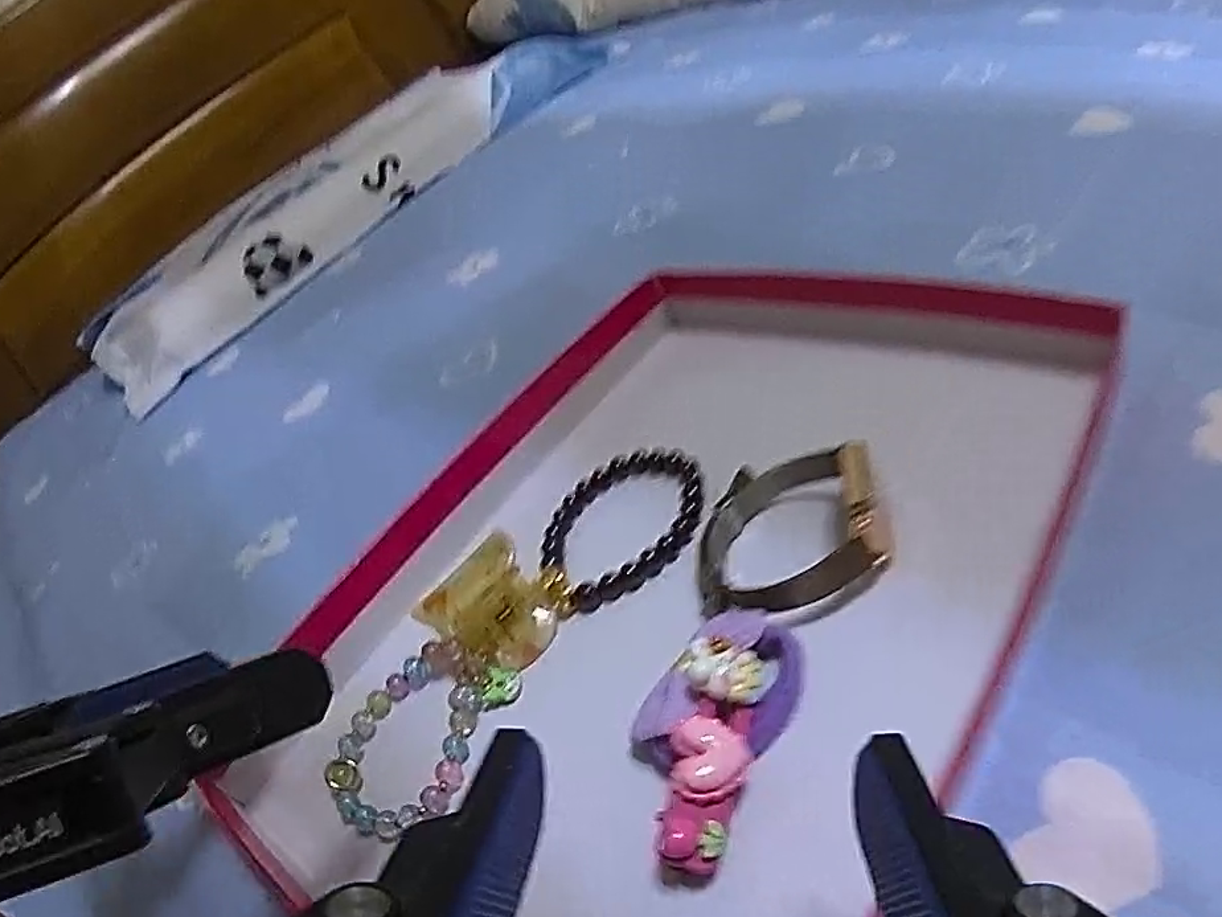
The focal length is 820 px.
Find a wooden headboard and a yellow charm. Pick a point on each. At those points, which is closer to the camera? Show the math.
Wooden headboard: at (265, 5), depth ~ 90.2 cm
Yellow charm: at (492, 609), depth ~ 24.9 cm
Compare the depths: 24.9 < 90.2
Closer: yellow charm
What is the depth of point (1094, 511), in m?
0.222
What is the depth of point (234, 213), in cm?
92.6
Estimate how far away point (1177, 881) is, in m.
0.143
